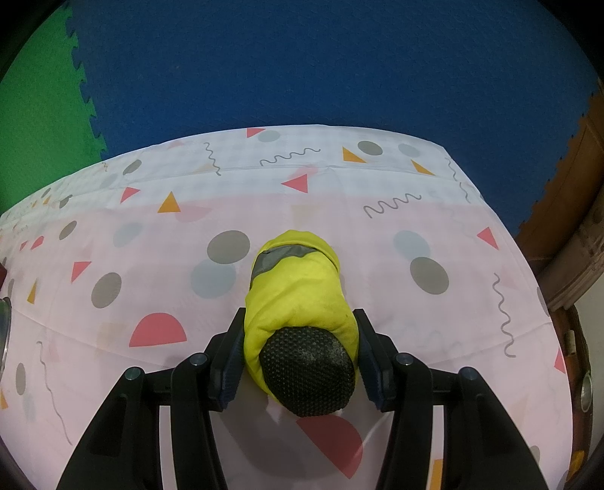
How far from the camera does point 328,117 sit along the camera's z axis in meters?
0.277

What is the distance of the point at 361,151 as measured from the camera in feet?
0.800

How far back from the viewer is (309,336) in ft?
0.286

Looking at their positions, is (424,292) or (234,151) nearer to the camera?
(424,292)

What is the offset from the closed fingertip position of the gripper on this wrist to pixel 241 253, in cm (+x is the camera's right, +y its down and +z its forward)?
(-4.0, -3.8, 2.2)

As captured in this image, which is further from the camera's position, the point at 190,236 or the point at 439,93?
the point at 439,93

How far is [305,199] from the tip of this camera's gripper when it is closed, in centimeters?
10.1

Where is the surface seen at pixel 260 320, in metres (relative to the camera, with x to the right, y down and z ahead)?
(-0.016, 0.026, 0.091)

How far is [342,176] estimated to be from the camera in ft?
0.691

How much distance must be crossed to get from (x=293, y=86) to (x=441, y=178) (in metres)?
0.217

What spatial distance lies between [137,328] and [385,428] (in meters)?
0.148

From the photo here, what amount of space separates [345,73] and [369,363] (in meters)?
0.318

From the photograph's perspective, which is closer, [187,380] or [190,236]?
[187,380]

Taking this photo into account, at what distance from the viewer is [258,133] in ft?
0.870

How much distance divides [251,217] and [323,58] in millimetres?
234

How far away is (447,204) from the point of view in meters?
0.194

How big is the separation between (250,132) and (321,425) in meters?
0.309

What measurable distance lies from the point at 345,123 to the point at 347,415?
327mm

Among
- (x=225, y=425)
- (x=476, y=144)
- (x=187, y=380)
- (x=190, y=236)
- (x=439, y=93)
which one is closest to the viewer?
(x=187, y=380)

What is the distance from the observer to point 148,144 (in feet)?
0.911

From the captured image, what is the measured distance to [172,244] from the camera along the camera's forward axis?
0.156m

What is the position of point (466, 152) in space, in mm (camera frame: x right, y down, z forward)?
(285, -178, 296)

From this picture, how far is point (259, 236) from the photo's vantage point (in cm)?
16.2

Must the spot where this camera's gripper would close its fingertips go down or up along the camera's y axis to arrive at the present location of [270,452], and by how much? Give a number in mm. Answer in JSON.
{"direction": "down", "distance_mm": 52}

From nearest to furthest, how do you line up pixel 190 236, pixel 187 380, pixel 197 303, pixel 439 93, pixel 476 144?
1. pixel 187 380
2. pixel 197 303
3. pixel 190 236
4. pixel 439 93
5. pixel 476 144

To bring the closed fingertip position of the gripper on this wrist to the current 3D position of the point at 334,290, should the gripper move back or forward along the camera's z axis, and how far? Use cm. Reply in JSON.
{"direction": "back", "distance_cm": 3.3}

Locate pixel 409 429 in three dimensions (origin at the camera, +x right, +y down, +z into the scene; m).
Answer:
(0.029, 0.047, 0.044)
